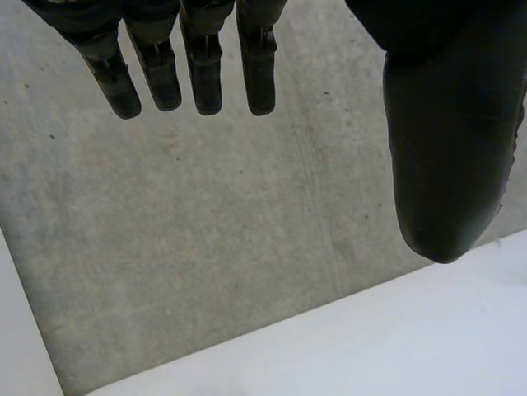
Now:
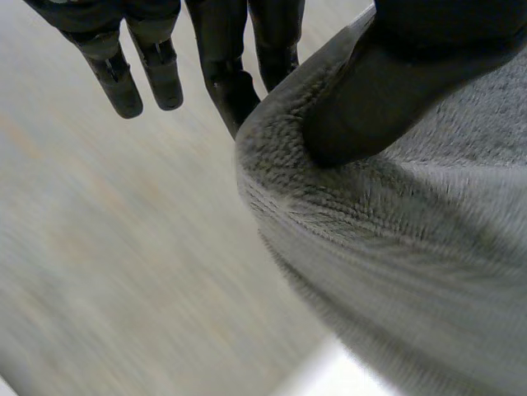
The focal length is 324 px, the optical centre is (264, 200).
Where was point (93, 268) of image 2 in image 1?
[100, 181]
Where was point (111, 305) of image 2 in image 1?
[103, 215]
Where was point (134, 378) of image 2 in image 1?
[98, 278]
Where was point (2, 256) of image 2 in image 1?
[34, 141]
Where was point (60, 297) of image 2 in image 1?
[66, 192]
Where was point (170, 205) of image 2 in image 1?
[181, 157]
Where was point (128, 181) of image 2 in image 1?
[155, 123]
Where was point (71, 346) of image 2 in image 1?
[60, 233]
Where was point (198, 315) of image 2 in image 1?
[167, 252]
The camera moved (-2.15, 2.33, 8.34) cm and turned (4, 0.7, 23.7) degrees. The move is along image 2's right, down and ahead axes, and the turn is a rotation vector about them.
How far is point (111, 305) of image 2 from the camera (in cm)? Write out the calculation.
In image 1: (103, 215)
Lens distortion: small
Corrected for the turn = (103, 215) rotated by (-4, -0.7, -23.7) degrees = (121, 303)
Disparity in x = 121 − 111 = 10 px
Pixels from centre = 121 − 264 = -143 px
Depth = (focal length × move right − pixels from centre × move ahead) ÷ disparity = (324 × (-2.15) − (-143) × 8.34) ÷ 10 = (-696.6 − (-1192.62)) ÷ 10 = 496.02 ÷ 10 = 49.6 cm
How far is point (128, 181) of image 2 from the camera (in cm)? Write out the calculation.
In image 1: (155, 123)
Lens distortion: small
Corrected for the turn = (155, 123) rotated by (-4, -0.7, -23.7) degrees = (135, 196)
Disparity in y = 196 − 181 = 15 px
Pixels from centre = 196 − 200 = -4 px
Depth = (focal length × move down − pixels from centre × move ahead) ÷ disparity = (324 × 2.33 − (-4) × 8.34) ÷ 15 = (754.92 − (-33.36)) ÷ 15 = 788.28 ÷ 15 = 52.6 cm
